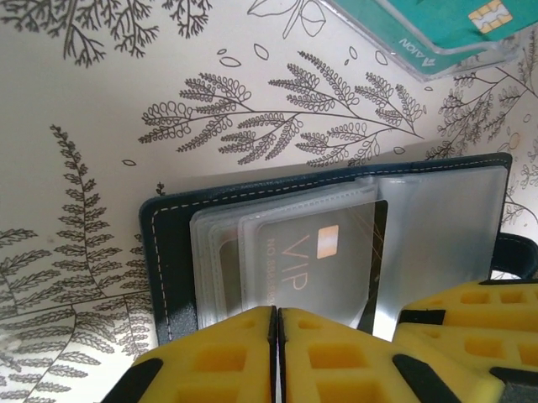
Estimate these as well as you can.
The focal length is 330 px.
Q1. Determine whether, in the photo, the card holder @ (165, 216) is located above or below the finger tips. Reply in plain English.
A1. The card holder @ (165, 216) appears above the finger tips in the photo.

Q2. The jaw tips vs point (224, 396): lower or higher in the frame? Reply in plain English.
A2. The jaw tips are higher in the frame.

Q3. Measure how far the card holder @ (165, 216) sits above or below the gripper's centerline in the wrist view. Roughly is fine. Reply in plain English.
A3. A correction of 3cm up.

